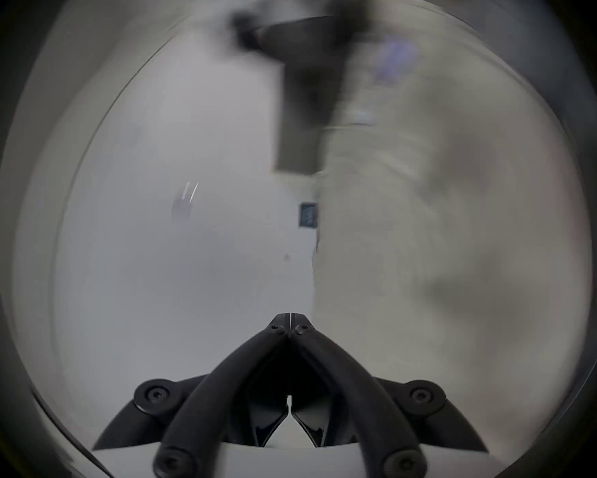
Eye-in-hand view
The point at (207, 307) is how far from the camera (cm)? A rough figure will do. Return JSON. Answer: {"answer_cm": 111}
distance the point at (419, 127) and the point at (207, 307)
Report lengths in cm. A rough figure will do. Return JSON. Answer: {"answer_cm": 135}
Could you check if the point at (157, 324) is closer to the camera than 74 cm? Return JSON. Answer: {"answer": false}
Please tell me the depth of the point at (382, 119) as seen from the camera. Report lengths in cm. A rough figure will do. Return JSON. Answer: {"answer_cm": 47}
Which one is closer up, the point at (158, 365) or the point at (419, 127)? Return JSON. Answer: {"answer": "point at (419, 127)"}
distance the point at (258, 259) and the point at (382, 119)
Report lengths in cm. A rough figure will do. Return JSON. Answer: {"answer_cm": 102}
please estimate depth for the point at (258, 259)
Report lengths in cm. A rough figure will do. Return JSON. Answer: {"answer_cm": 121}
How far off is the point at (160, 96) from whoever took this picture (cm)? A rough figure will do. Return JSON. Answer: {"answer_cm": 126}
